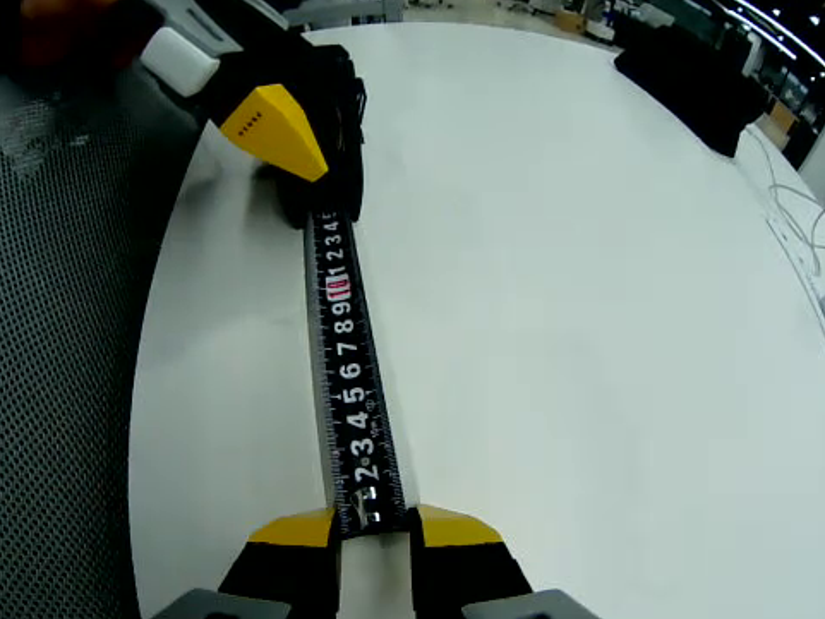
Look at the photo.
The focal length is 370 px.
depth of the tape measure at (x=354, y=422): 5 in
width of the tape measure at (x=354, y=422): 1 in
